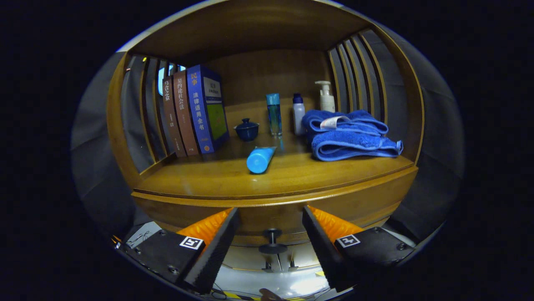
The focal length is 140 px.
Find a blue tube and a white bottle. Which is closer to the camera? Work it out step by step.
Blue tube: at (260, 159), depth ≈ 19.5 cm
White bottle: at (298, 114), depth ≈ 35.0 cm
Comparison: 19.5 < 35.0
Answer: blue tube
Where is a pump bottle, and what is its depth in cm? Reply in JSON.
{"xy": [327, 97], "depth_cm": 32.8}
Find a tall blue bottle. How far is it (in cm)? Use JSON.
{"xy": [273, 114], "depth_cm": 36.6}
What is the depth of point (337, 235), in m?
0.079
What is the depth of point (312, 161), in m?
0.218
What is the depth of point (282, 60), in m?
0.356
